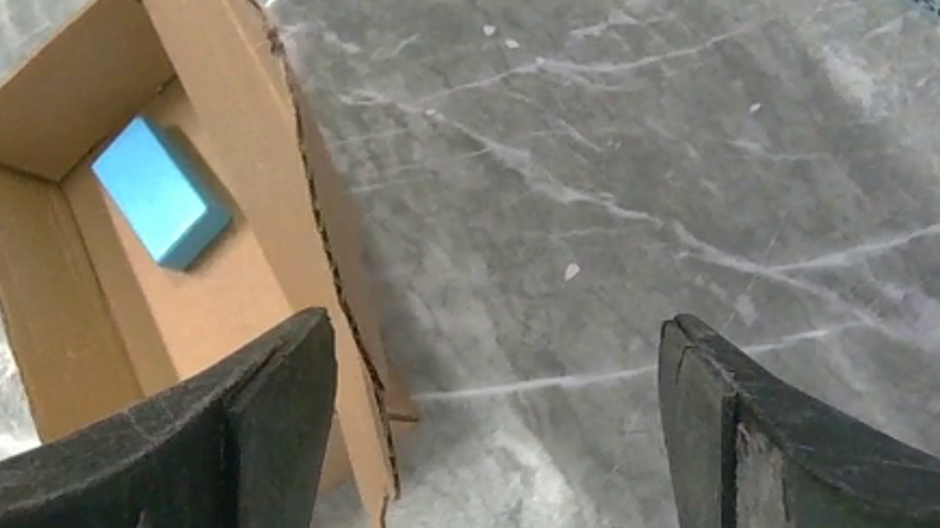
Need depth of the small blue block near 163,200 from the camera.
The small blue block near 163,200 sits about 31.0 cm away.
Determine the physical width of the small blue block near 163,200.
Somewhere near 3.1 cm.
